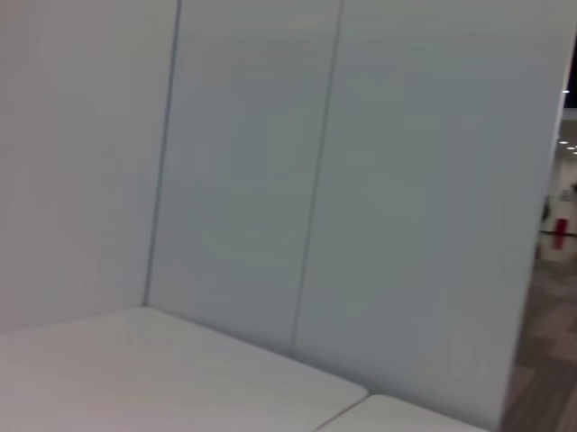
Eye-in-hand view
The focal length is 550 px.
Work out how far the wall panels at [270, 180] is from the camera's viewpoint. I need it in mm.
1089 mm.
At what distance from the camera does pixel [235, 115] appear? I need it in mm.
1127 mm.
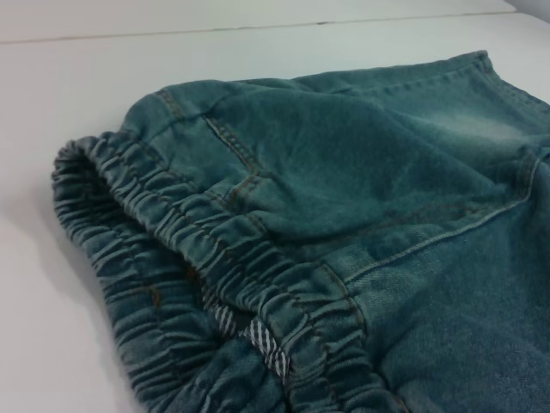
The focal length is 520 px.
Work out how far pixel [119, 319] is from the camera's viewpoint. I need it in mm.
219 mm.
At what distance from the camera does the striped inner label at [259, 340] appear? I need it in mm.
209 mm.
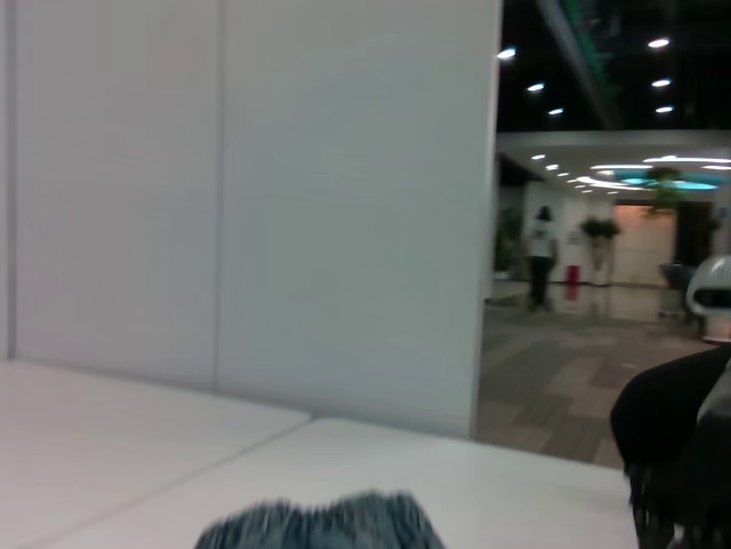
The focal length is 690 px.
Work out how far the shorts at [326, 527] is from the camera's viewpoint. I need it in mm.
422 mm.
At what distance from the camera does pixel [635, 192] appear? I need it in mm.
5387 mm.
